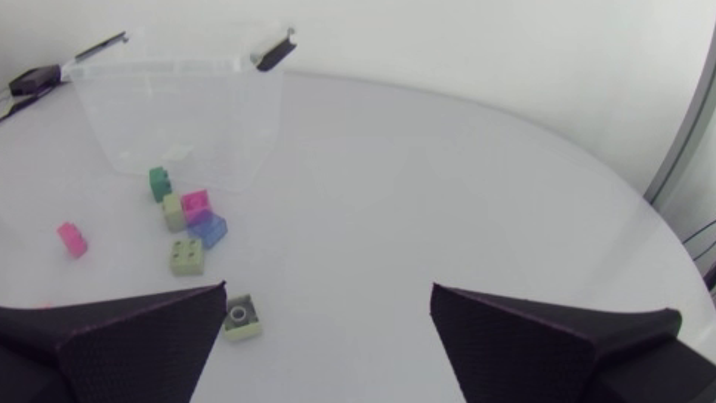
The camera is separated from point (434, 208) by 410 mm.
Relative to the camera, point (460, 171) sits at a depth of 479 mm.
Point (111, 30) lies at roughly 666 mm from the camera.
